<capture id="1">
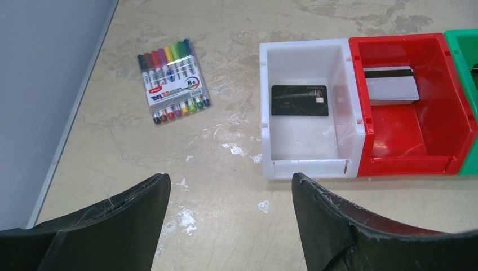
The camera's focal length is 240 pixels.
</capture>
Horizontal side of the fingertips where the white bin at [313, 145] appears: right
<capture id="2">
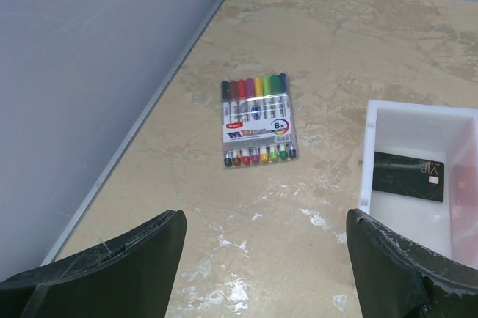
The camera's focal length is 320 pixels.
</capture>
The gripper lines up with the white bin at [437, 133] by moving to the right.
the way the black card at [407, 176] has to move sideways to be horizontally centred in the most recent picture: left.
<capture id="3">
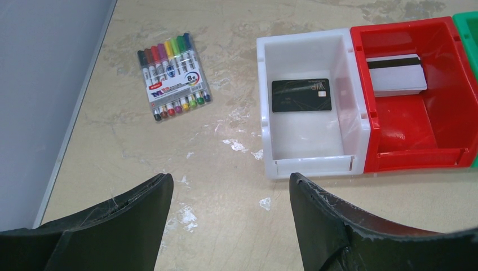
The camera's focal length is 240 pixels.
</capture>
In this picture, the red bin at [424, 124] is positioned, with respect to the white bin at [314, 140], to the right.
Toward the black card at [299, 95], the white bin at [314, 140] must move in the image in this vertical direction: up.
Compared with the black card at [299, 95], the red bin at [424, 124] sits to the right in the photo.
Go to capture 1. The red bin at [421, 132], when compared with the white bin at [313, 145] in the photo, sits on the right.
